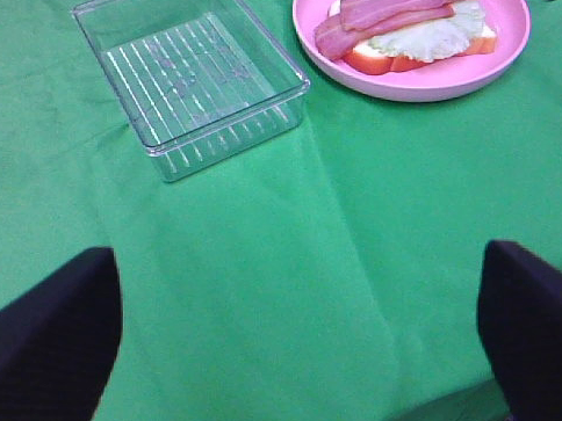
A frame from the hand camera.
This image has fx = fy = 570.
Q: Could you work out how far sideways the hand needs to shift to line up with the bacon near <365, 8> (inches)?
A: Should be 2.7 inches to the right.
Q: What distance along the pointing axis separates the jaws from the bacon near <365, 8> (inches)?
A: Around 16.5 inches to go.
